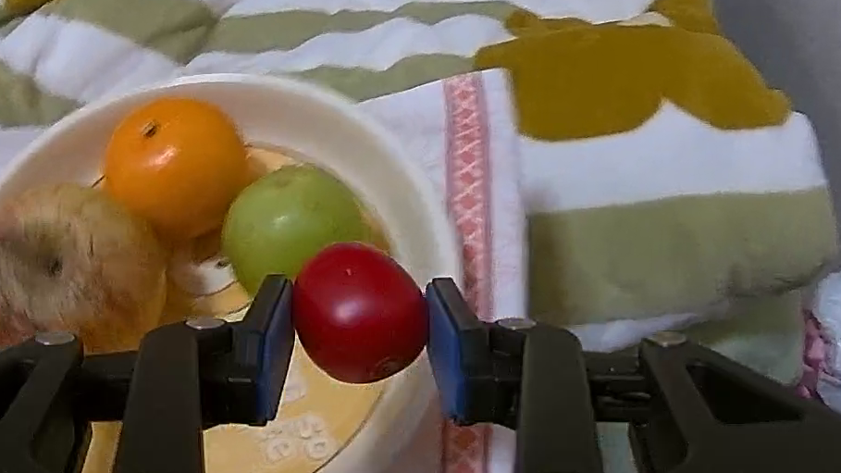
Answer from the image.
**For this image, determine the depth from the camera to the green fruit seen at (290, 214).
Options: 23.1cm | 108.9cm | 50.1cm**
23.1cm

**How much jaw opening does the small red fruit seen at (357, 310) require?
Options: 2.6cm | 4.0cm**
2.6cm

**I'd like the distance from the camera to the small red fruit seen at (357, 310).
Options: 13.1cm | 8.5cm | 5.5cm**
13.1cm

